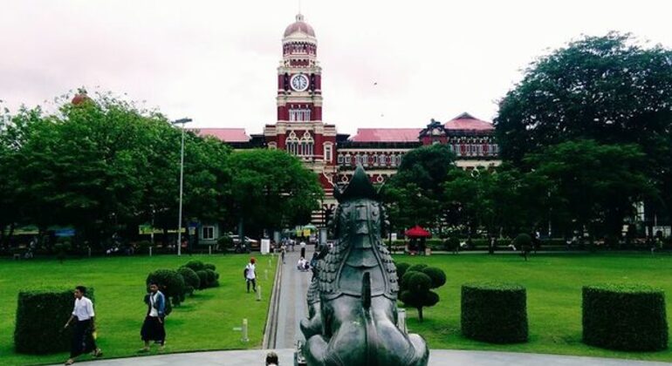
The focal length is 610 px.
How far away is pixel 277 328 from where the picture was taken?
56.5 feet

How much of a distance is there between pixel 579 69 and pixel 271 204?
30782 millimetres

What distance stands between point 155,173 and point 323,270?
43.1 metres

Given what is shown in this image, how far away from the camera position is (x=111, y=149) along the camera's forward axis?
47.5 m

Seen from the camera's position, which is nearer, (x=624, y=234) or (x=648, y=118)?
(x=648, y=118)

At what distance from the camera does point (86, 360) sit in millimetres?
13148

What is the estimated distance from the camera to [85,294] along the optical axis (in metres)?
13.9

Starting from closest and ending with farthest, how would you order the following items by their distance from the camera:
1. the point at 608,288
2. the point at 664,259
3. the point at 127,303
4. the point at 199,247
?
the point at 608,288 < the point at 127,303 < the point at 664,259 < the point at 199,247

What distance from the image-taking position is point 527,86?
52062 mm

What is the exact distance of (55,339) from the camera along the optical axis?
13.8m

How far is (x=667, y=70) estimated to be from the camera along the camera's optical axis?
156 ft

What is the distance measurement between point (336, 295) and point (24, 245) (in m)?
65.4

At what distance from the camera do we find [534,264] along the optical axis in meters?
36.8

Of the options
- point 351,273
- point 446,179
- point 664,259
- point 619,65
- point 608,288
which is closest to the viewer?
point 351,273

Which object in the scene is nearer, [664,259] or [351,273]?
[351,273]

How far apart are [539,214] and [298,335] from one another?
33798 mm

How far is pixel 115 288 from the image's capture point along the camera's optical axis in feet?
84.6

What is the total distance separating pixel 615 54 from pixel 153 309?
153ft

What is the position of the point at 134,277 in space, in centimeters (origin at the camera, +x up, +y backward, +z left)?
(-464, -2995, 985)

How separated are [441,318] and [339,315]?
11064 millimetres

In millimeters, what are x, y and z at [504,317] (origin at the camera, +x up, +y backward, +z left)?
(-3296, -14945, -4127)

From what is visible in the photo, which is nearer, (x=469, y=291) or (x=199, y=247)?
(x=469, y=291)

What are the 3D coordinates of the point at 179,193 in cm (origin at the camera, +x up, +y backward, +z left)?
(-80, -4903, 1256)
